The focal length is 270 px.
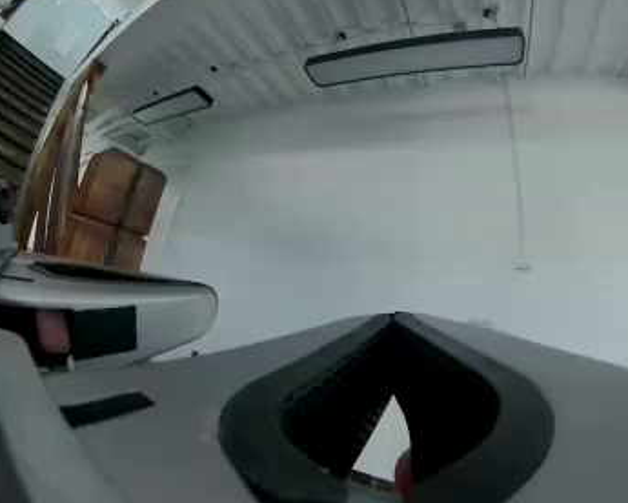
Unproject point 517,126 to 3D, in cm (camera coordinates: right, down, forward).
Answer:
(123.5, -72.8, 125.8)

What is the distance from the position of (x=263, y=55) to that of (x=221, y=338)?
209.1 centimetres

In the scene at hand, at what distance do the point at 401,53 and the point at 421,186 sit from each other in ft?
2.59

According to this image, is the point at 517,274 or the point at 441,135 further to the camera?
the point at 441,135

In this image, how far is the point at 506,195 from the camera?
125.1 centimetres

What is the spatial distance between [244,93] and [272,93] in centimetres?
29.2

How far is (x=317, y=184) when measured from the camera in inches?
77.22

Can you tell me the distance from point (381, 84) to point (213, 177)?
5.825 feet

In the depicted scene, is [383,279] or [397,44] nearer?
[397,44]

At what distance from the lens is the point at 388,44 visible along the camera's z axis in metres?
1.08

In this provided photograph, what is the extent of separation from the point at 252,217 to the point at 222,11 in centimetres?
150.4

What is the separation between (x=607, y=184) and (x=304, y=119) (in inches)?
89.82

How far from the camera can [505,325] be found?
116.3 centimetres

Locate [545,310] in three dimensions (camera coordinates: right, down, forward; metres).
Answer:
(1.076, 0.359, 1.064)

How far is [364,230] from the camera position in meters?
1.68

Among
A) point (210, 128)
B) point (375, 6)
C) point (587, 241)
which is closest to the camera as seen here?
point (587, 241)

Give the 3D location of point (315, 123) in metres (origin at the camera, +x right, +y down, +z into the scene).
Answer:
(-0.022, -1.041, 2.137)

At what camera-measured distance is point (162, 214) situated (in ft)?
9.73

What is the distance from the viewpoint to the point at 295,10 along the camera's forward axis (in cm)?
132.6

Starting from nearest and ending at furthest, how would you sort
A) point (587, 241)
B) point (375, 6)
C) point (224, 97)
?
point (587, 241), point (375, 6), point (224, 97)

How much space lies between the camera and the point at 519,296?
45.10 inches

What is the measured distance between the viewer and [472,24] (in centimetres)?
102.5

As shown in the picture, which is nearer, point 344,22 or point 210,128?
point 344,22
